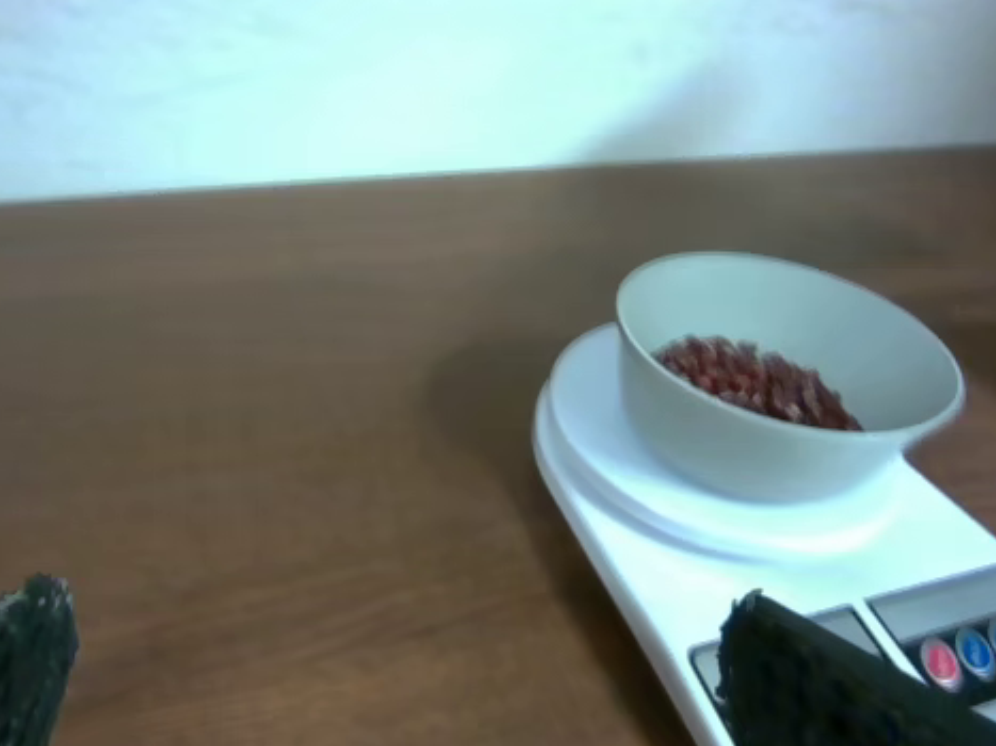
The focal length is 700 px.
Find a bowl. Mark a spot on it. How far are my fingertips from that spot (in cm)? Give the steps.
Where the fingertips would meet: pixel (403, 629), depth ≈ 9.5 cm
Bowl: pixel (747, 297), depth ≈ 31.0 cm
Forward = object depth - fingertip depth = 31.0 - 9.5 = 21.5 cm
Right of the fingertips ≈ 15.2 cm
Down from the fingertips ≈ -7.3 cm
Total distance = sqrt(forward^2 + right^2 + down^2) = sqrt(21.5^2 + 15.2^2 + (-7.3)^2) = 27.3 cm
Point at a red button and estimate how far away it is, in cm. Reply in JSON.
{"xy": [937, 655], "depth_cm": 22.7}
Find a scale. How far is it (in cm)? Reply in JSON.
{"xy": [875, 559], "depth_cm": 25.1}
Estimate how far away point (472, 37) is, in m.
0.552
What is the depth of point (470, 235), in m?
0.508
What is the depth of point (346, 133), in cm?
57.2
